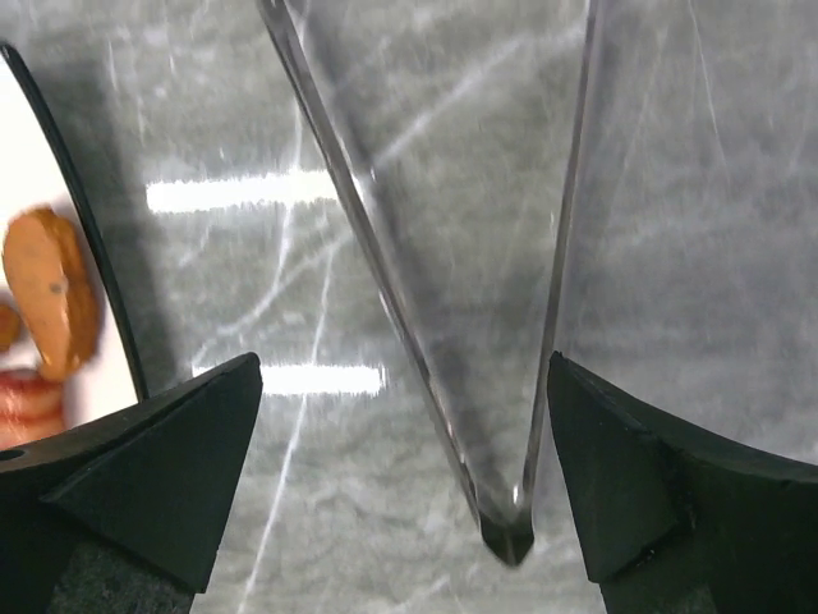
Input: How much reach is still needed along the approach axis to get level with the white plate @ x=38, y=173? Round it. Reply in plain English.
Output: Counting only the direction the gripper points, the white plate @ x=38, y=173 is ahead of the jaw tips by 3 inches.
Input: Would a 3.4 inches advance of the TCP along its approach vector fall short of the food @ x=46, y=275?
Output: no
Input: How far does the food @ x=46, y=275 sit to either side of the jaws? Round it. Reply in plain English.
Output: Measured sideways from the fingers, the position of the food @ x=46, y=275 is 5 inches left.
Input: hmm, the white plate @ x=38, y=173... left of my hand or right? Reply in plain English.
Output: In this image, the white plate @ x=38, y=173 sits on the gripper's left.
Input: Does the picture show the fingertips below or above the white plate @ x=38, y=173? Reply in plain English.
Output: The fingertips appear below the white plate @ x=38, y=173 in the picture.
